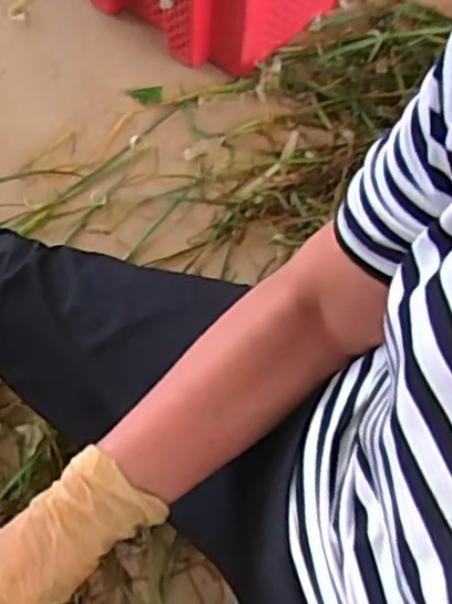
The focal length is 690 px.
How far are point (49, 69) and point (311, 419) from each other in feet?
2.539

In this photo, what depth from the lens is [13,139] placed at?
2.998ft

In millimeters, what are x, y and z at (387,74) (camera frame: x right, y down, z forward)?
(227, -322, 966)

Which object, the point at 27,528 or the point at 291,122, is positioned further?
the point at 291,122

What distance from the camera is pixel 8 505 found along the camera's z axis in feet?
2.277

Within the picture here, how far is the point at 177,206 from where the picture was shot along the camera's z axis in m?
0.885

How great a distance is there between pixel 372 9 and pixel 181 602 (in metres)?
0.879

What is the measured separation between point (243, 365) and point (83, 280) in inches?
8.25

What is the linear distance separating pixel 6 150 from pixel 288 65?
1.382ft

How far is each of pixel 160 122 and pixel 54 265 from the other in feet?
1.420

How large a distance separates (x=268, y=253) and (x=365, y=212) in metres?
0.509

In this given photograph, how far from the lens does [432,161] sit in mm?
290

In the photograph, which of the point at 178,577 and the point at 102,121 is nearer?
the point at 178,577

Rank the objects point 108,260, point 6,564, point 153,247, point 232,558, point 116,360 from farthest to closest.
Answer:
point 153,247 → point 108,260 → point 116,360 → point 232,558 → point 6,564

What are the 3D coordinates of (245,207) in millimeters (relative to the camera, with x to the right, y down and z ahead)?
(24, -123, 884)

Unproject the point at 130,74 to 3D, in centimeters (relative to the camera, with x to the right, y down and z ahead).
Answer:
(-14.3, -34.0, 98.9)

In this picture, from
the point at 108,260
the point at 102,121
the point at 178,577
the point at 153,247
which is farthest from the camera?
the point at 102,121

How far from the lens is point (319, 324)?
0.415m

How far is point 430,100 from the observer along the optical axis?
283 mm

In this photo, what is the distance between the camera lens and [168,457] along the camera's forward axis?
1.368ft

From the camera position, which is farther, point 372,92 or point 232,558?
point 372,92

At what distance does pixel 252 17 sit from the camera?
932 millimetres

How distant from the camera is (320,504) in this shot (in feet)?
1.245
